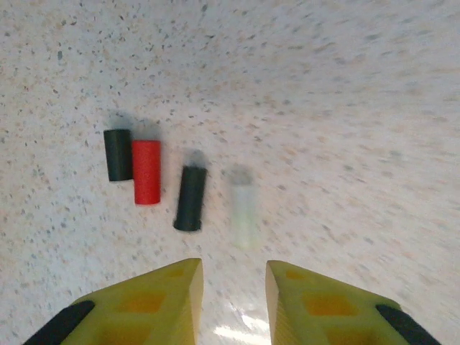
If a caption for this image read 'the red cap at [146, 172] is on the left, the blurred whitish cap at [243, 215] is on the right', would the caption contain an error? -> no
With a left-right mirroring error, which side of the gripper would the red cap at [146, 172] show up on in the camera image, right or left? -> right
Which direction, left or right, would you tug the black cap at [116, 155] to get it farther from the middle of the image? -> left
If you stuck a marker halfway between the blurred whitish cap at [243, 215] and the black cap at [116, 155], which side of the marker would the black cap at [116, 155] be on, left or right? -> left
